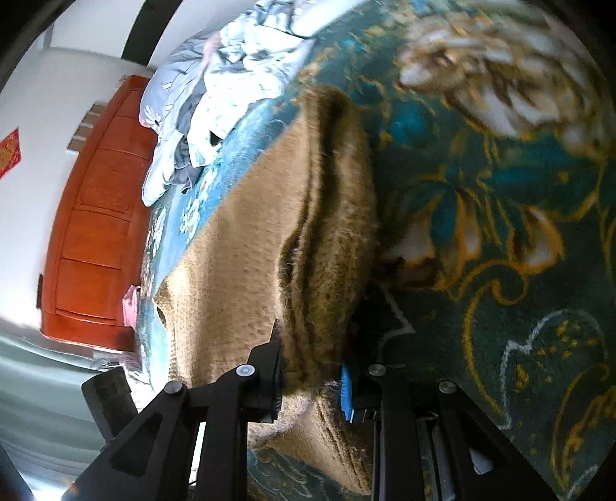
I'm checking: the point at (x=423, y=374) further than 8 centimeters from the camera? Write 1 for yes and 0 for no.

1

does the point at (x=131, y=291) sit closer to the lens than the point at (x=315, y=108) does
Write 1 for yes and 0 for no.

0

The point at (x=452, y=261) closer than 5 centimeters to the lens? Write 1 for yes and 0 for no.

0

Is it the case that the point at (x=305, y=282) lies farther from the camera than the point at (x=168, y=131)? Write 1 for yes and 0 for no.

0

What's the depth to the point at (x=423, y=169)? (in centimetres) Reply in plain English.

The depth of the point at (x=423, y=169) is 11.9 centimeters.

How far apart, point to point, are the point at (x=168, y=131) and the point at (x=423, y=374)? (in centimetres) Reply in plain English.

A straight line from the point at (x=168, y=131) to the point at (x=423, y=374) would be 113.2 centimeters long.

